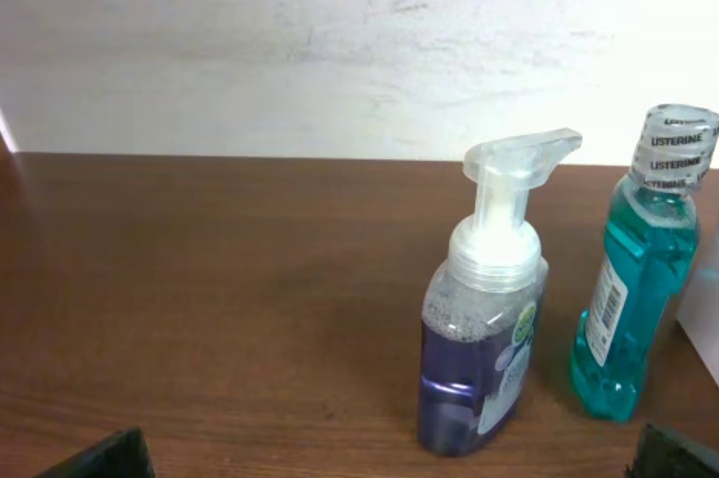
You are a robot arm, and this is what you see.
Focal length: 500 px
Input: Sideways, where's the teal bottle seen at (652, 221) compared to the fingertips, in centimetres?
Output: right: 12.0
